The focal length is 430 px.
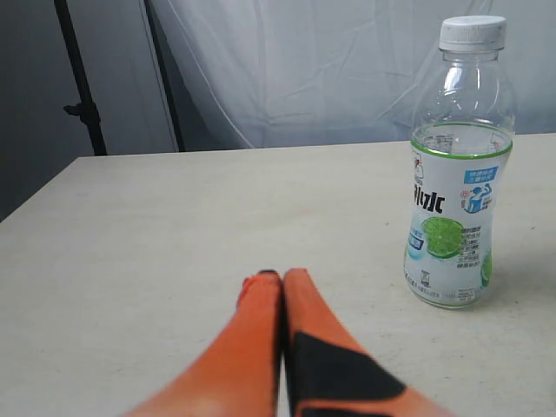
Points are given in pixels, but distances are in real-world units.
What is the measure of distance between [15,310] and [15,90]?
2.644 feet

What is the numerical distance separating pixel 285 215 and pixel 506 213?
0.26 metres

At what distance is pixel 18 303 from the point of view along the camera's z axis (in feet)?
1.40

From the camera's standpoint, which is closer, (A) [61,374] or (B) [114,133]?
(A) [61,374]

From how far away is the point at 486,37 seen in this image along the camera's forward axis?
281 mm

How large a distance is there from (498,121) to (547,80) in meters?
0.55

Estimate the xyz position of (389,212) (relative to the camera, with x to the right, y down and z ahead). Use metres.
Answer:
(0.139, 0.028, 0.524)

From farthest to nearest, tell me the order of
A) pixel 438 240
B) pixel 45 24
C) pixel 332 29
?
1. pixel 45 24
2. pixel 332 29
3. pixel 438 240

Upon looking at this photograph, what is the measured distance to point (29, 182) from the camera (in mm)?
1167

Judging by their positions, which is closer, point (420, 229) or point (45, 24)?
point (420, 229)

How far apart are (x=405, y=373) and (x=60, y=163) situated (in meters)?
1.09

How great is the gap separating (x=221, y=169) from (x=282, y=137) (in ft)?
0.66

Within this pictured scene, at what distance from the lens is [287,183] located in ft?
2.02

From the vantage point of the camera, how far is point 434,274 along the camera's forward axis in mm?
368

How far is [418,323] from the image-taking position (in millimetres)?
366

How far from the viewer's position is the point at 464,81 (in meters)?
0.30

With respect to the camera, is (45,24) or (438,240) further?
(45,24)

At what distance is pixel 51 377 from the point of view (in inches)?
13.65

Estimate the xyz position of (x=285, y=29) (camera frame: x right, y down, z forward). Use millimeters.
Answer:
(15, -274, 738)

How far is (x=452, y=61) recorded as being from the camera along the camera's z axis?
298mm

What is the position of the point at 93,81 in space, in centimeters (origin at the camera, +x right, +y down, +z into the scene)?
(-41.6, -24.6, 98.0)

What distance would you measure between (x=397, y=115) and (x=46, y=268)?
1.997ft

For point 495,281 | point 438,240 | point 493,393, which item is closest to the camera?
point 493,393
